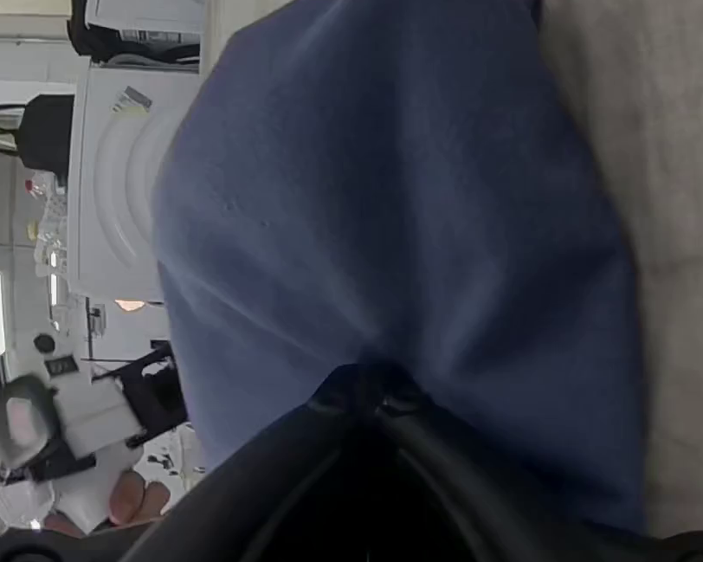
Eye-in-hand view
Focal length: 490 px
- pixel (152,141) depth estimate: 109 cm
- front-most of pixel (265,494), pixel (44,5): pixel (265,494)
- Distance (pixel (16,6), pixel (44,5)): 11 cm
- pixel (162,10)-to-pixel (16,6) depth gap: 17 cm
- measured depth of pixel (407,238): 10 cm
